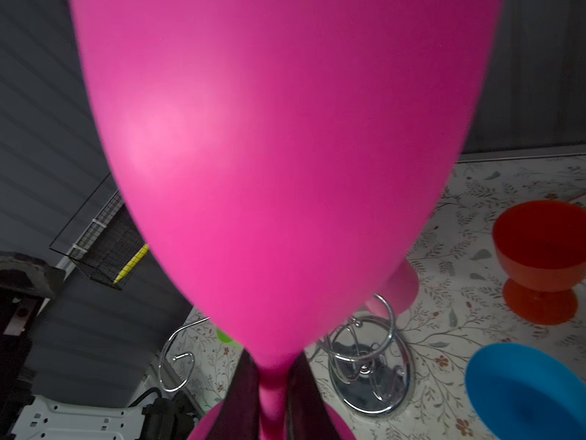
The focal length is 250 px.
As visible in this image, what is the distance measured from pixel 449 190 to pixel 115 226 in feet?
2.775

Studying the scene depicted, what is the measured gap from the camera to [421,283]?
1.593 ft

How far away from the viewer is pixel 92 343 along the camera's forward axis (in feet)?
2.185

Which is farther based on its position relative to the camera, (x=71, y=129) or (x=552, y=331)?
(x=71, y=129)

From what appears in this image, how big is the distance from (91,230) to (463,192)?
0.898m

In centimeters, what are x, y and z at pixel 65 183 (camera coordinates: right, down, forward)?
(-58.9, -8.9, 58.9)

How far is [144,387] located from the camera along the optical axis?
0.746 m

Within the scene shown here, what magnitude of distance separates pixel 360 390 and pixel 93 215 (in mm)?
745

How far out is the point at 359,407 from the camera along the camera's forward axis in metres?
0.418

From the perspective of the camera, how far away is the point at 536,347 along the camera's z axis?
0.367 m

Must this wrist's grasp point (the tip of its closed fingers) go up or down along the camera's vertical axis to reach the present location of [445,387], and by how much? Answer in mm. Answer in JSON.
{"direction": "down", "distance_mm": 185}

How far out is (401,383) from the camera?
0.254 ft

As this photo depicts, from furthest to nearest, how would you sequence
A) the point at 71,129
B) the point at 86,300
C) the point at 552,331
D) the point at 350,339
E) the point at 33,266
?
the point at 86,300 → the point at 71,129 → the point at 350,339 → the point at 552,331 → the point at 33,266

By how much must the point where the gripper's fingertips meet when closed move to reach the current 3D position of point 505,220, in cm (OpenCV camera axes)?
(26.6, -4.8, 22.7)

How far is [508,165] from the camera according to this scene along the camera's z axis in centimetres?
51.6

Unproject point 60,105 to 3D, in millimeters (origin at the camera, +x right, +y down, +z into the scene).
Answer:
(-585, -270, 569)

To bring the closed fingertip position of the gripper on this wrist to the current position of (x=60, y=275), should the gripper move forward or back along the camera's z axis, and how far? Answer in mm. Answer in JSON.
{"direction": "forward", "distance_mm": 69}

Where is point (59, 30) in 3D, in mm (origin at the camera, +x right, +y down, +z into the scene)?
(-579, -439, 555)

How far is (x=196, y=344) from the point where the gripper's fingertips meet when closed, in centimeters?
74.5

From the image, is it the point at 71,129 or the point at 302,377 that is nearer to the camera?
the point at 302,377

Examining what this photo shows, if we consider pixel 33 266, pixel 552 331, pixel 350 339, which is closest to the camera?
pixel 33 266

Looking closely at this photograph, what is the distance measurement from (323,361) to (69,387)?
702 mm

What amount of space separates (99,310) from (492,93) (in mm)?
1048

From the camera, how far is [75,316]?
0.631m

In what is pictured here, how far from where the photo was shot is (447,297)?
1.487 ft

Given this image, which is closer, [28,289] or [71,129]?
[28,289]

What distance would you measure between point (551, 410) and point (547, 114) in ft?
1.454
